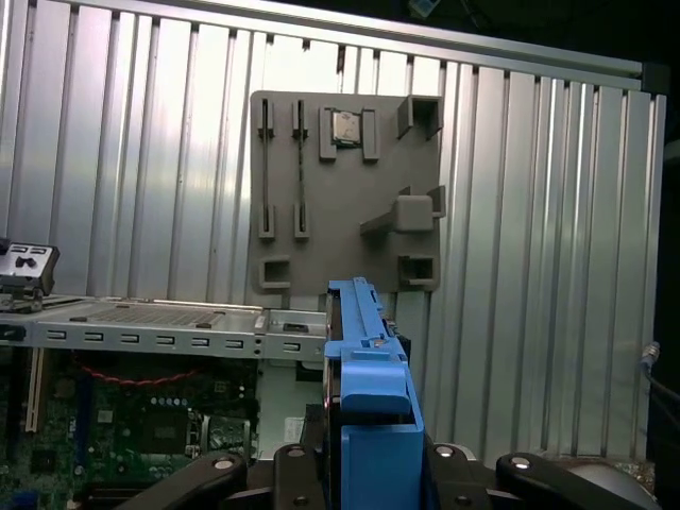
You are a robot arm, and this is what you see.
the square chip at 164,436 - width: 4 centimetres
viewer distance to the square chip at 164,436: 42 centimetres
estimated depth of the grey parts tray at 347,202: 46 centimetres
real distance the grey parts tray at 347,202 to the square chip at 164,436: 30 centimetres
